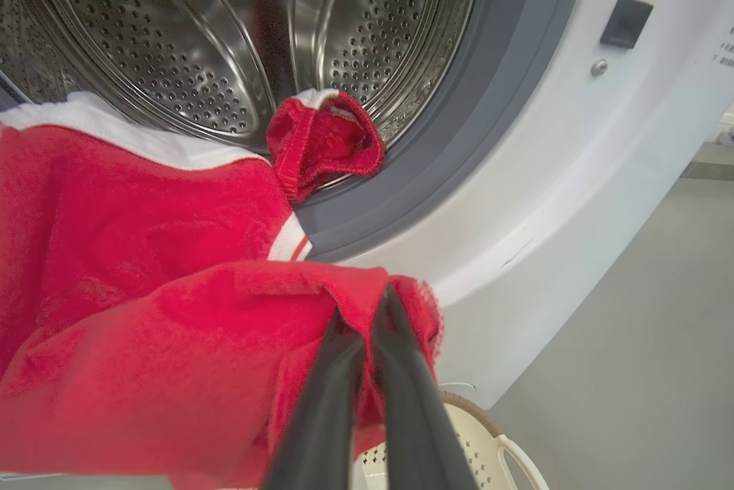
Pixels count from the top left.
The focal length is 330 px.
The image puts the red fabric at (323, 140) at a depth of 24.1 cm.
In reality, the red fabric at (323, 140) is 7.4 cm wide.
